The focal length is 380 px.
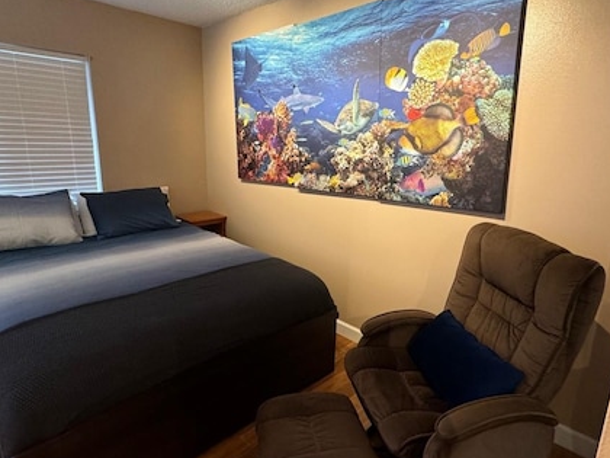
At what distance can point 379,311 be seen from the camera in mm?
2596

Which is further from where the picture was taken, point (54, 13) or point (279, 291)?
point (54, 13)

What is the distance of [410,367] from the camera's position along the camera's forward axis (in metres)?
1.75

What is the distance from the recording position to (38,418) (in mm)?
1336

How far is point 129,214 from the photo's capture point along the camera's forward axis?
9.97 feet

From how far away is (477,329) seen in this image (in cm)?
168

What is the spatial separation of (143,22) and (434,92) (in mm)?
2623

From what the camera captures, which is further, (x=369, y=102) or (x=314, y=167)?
(x=314, y=167)

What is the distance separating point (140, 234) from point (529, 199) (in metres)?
2.63

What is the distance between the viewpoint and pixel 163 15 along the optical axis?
3290 millimetres

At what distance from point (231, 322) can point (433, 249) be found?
1210 mm

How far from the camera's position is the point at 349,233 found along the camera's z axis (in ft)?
8.74

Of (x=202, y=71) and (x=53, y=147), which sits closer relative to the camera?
(x=53, y=147)

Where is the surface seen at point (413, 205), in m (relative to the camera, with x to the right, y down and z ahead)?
(0.65, -0.14, 2.25)

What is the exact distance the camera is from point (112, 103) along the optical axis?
129 inches

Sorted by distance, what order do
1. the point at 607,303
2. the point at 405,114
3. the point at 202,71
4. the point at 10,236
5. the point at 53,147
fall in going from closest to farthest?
the point at 607,303 < the point at 405,114 < the point at 10,236 < the point at 53,147 < the point at 202,71

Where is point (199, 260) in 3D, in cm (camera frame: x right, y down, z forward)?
(-63, 19, 236)

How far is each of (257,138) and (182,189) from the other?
108cm

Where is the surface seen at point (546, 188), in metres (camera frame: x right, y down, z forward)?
(1.14, -0.19, 1.74)

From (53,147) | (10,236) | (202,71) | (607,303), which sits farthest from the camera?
(202,71)

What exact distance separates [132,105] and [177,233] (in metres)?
1.26

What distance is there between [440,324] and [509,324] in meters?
0.28

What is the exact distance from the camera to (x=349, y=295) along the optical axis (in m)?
2.79
